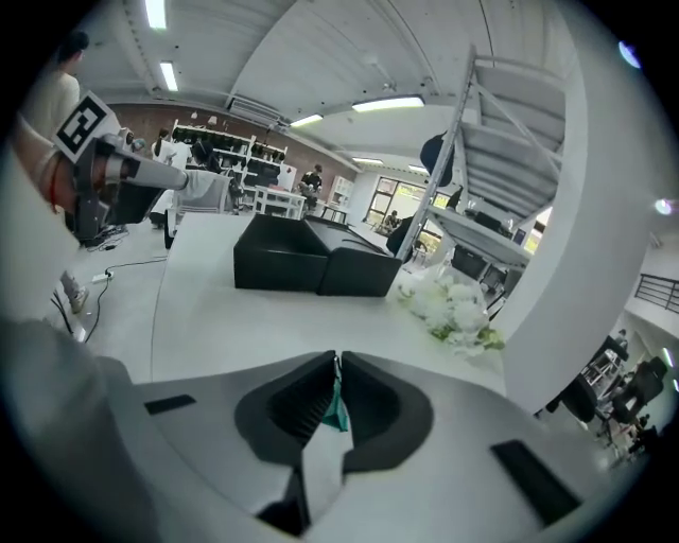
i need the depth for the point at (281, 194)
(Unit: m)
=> ~2.54 m
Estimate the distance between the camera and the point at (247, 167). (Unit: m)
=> ~3.46 m
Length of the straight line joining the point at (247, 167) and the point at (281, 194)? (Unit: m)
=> ~2.28 m
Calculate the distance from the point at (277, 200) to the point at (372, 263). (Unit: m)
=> ~3.27 m
